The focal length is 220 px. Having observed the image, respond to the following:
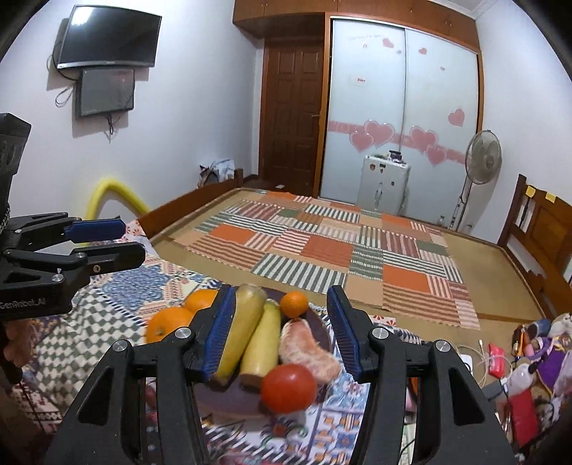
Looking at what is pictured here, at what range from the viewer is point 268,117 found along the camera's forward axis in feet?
8.294

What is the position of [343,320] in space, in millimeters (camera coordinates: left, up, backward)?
(-29, -38, -93)

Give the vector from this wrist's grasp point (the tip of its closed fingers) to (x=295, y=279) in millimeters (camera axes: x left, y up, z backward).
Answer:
(-46, -92, -533)

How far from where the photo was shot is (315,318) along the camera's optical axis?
269 millimetres

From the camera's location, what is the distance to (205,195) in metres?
1.127

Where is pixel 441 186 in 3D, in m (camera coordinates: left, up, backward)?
(-1.495, 0.467, -1.608)

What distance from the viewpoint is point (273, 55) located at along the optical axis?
6.896ft

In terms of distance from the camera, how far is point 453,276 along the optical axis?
2.220 ft

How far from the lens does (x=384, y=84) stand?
1.439 m

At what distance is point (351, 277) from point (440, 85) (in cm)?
196.9

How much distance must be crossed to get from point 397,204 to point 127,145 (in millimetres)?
1961

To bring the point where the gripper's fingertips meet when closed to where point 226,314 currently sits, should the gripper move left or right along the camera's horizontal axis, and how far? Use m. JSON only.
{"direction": "left", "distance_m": 0.027}

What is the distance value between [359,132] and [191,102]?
150.0cm

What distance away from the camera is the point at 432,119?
1.396m

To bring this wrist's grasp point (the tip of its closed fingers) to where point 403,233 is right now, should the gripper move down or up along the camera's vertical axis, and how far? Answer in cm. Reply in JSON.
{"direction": "up", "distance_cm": 5.5}

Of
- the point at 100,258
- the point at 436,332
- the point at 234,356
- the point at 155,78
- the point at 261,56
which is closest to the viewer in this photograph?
the point at 100,258

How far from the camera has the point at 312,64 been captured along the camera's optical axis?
202.0 centimetres

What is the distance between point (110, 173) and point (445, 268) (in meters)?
1.845

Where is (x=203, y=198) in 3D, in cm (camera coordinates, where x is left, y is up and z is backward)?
(40.5, 20.6, -111.6)

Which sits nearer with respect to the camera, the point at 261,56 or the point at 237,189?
the point at 237,189

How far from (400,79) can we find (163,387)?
2224 mm

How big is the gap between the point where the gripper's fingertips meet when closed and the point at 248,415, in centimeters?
13.1

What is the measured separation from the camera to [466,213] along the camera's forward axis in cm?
146.3

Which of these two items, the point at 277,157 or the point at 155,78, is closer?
the point at 155,78

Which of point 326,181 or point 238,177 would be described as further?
point 326,181

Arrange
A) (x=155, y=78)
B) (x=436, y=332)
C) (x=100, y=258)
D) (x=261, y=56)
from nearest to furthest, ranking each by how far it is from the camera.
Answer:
(x=100, y=258)
(x=436, y=332)
(x=155, y=78)
(x=261, y=56)
